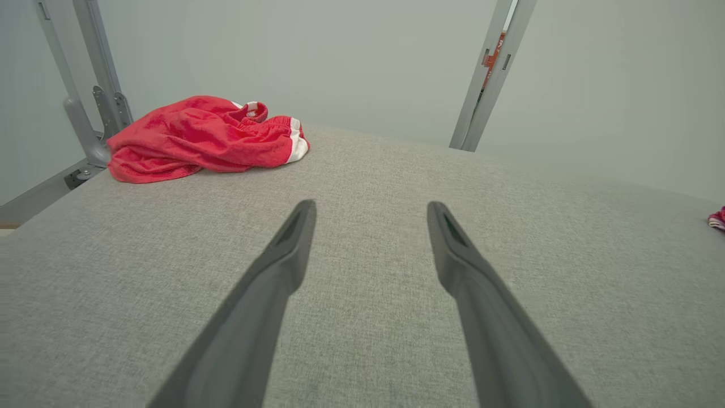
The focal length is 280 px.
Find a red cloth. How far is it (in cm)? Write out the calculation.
Pixel: (210, 134)
Endpoints: (109, 146), (300, 124)
Size in pixels = √((300 − 109)² + (146 − 124)²) = 192 px
True size ≈ 22.5 cm
Depth = focal length × true size / size in pixels = 280 × 22.5 / 192 = 32.8 cm
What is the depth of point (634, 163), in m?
0.729
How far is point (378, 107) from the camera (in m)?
0.732
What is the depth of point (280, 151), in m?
0.317
